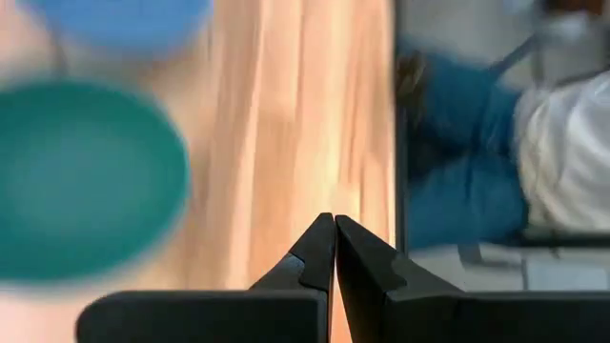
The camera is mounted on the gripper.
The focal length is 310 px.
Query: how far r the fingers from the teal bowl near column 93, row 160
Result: 23.0 centimetres
